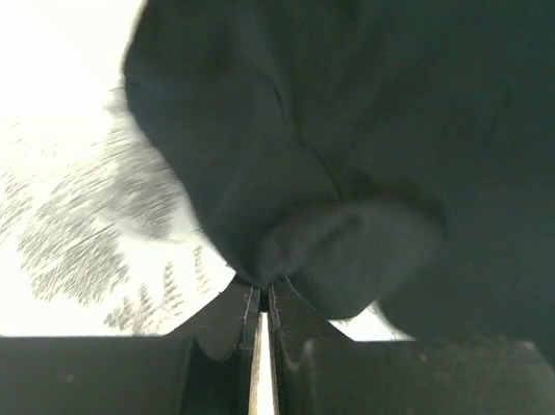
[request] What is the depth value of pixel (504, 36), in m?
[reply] 0.240
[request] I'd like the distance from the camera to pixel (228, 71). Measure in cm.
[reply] 21.0
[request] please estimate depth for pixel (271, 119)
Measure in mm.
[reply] 216
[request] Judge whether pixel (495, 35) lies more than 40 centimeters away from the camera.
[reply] Nope.
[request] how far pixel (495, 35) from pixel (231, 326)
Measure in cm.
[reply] 24.0
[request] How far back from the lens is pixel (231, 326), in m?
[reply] 0.085
